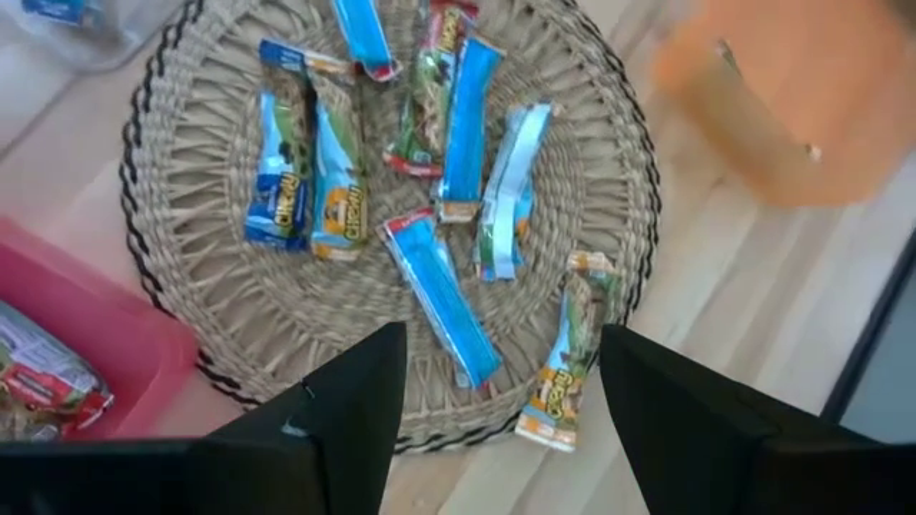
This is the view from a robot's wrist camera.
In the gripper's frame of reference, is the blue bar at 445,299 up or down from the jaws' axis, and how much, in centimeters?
down by 7.0cm
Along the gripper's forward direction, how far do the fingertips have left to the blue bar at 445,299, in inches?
around 7.0in
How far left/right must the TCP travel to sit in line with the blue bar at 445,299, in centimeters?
left by 2.1cm
